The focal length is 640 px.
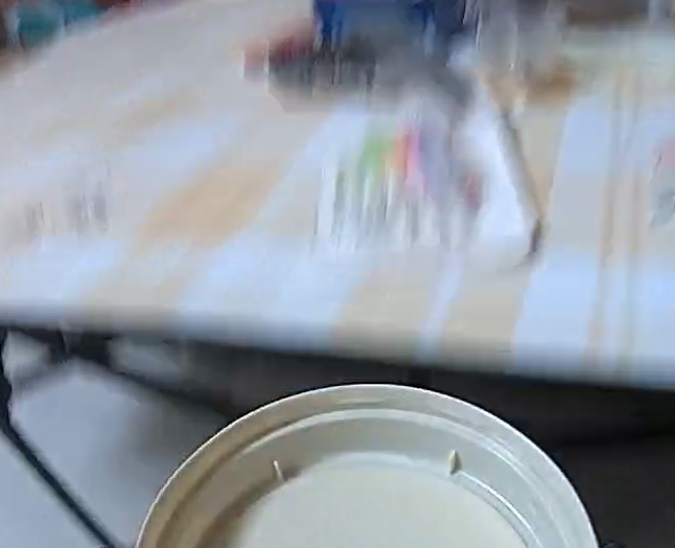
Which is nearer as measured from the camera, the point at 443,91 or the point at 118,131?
the point at 443,91

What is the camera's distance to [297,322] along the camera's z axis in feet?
0.615

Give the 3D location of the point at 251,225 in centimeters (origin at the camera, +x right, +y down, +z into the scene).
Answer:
(-3.2, -1.9, 23.9)

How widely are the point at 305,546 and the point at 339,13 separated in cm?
31.3

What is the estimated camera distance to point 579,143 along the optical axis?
23.2 cm

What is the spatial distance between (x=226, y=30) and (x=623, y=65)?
0.336 m

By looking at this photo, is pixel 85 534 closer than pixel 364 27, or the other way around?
pixel 364 27

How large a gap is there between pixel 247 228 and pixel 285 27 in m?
0.286

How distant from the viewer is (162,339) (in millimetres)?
207

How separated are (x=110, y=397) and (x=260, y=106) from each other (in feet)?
2.485

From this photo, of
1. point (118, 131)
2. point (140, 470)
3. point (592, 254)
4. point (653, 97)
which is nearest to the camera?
point (592, 254)

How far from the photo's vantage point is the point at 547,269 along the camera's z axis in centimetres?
17.9

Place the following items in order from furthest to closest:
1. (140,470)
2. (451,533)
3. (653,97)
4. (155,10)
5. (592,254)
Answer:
(140,470), (155,10), (653,97), (592,254), (451,533)

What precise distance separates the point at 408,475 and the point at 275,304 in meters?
0.089

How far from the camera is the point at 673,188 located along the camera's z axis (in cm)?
19.7

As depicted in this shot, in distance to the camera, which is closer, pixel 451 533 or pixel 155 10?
pixel 451 533

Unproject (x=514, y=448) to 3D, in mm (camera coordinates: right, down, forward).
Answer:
(33, 32, 113)

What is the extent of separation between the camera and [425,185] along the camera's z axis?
0.231m

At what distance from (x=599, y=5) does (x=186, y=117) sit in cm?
24.3

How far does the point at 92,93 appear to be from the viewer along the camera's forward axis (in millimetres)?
478

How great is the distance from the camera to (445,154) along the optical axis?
0.245 metres

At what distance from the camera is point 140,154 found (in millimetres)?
332

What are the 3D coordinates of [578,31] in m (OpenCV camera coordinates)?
(0.134, -0.143, 0.334)
